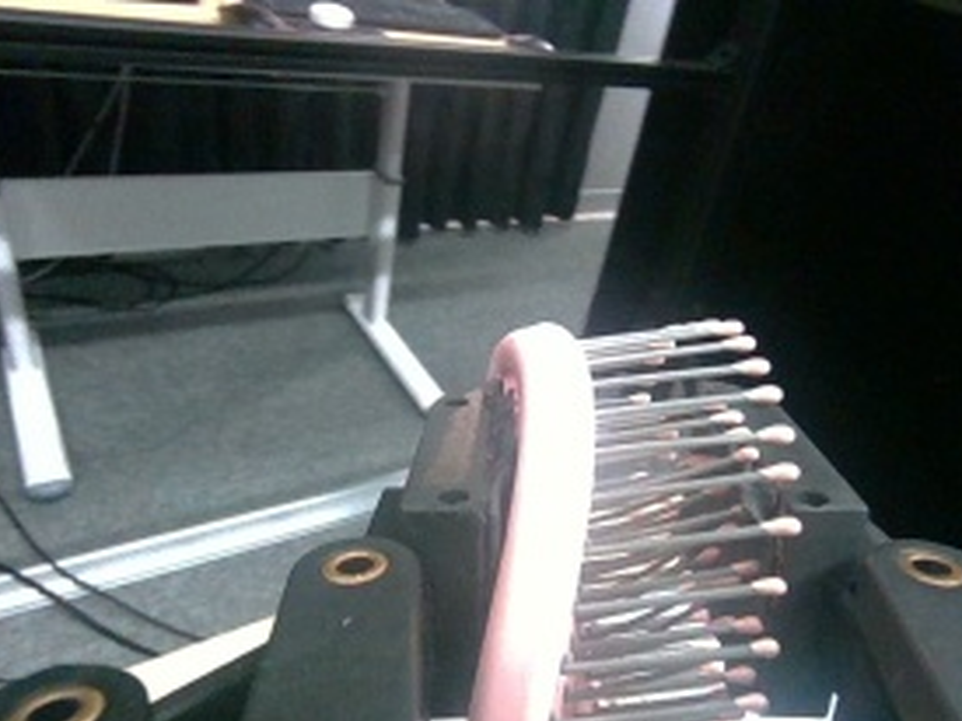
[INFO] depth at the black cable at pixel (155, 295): 71.3 inches
